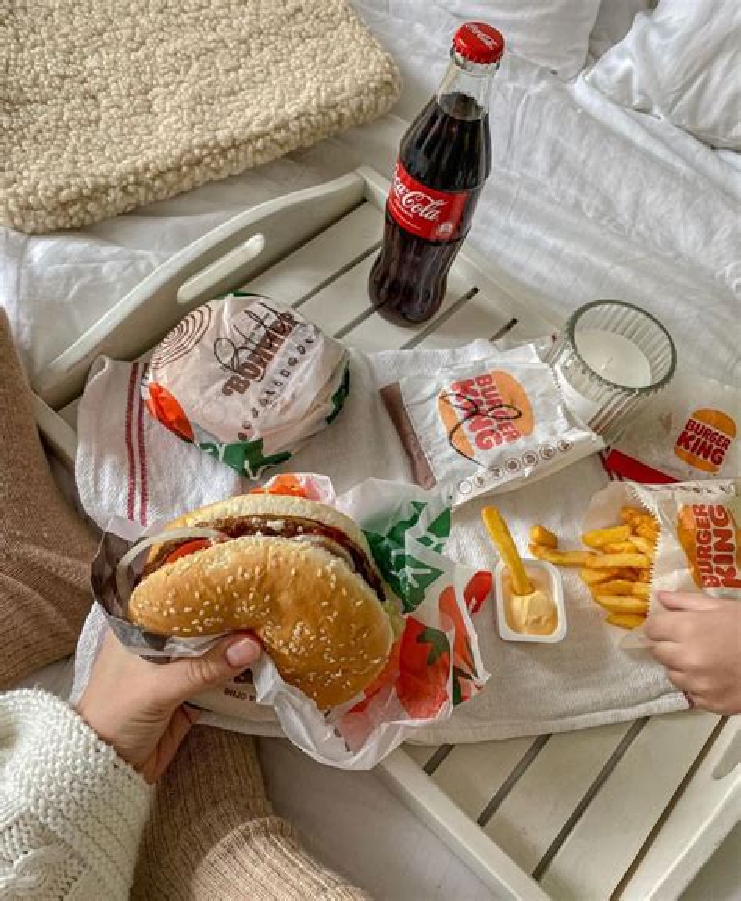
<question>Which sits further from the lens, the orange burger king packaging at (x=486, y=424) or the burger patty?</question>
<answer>the orange burger king packaging</answer>
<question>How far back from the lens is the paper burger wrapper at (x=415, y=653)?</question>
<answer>69.6 cm</answer>
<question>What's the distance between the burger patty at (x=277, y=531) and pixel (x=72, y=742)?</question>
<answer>15.4 cm</answer>
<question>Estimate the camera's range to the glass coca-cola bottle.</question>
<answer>75.5 cm</answer>
